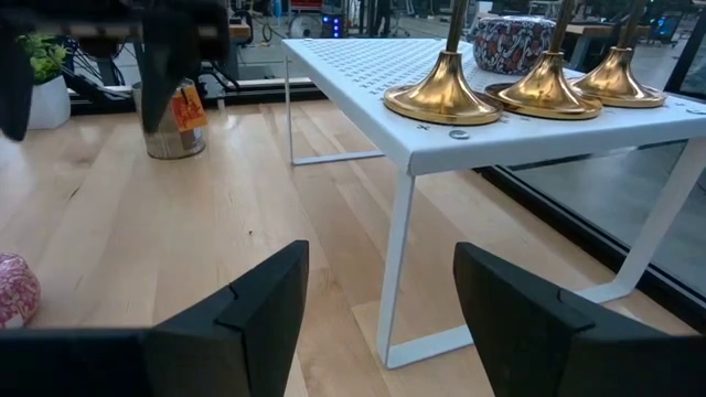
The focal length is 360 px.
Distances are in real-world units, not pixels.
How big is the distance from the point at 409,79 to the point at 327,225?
0.169 meters

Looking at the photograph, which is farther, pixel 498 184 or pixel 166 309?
pixel 498 184

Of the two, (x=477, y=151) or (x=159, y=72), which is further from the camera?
(x=159, y=72)

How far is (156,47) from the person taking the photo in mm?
224

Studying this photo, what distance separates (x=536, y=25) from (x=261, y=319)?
0.305 metres

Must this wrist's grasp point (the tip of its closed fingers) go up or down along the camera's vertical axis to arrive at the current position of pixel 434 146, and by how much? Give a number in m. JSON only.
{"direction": "up", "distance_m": 0.041}

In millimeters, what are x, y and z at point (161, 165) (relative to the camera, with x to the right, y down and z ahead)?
(-244, -40, 455)

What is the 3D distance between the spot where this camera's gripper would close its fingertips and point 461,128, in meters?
0.093

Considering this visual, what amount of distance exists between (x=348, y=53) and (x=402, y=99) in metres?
0.168

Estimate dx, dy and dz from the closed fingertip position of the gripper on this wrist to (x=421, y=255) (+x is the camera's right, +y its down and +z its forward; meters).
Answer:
(0.053, 0.034, 0.219)

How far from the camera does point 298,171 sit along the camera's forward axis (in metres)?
0.459

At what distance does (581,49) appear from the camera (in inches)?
106.58

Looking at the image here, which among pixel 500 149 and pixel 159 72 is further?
pixel 159 72

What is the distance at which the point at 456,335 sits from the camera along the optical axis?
25.3cm

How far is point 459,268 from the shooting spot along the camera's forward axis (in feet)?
0.332

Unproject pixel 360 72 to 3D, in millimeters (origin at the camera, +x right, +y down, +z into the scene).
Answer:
(6, -94, 269)

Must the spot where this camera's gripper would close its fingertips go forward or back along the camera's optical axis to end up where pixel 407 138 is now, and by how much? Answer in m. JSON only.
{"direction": "forward", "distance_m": 0.052}

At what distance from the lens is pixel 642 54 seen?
407.9 centimetres

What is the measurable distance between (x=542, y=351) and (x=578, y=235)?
0.342 metres

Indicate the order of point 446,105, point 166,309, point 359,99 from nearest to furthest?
1. point 446,105
2. point 359,99
3. point 166,309

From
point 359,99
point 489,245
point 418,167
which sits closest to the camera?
point 418,167

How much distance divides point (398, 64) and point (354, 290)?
190 millimetres

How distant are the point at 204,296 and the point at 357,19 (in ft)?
16.291

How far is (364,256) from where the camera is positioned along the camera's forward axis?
32.3cm

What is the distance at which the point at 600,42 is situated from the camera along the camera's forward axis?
2771 millimetres

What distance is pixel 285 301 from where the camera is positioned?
80 mm

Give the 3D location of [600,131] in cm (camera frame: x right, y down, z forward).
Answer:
(12.9, -3.4, 18.5)
